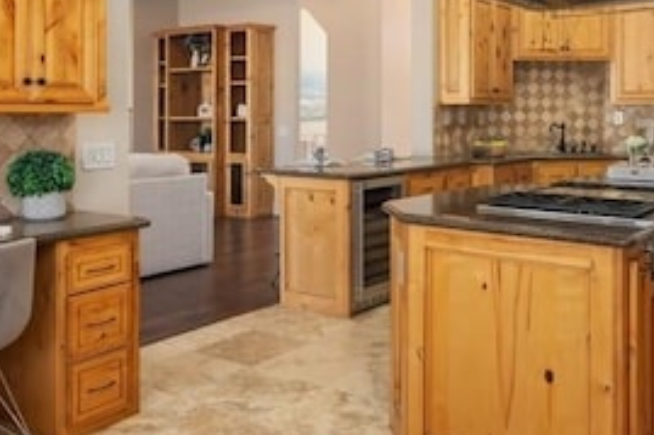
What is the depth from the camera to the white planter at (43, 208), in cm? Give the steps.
Edges: (19, 208), (68, 204)
True size across the view ≈ 20.5 cm
Size in the image = √((68 − 19)² + (208 − 204)²) = 49 px
Focal length ≈ 720 px
Depth = focal length × true size ÷ size in the image = 720 × 20.5 ÷ 49 = 301.2 cm
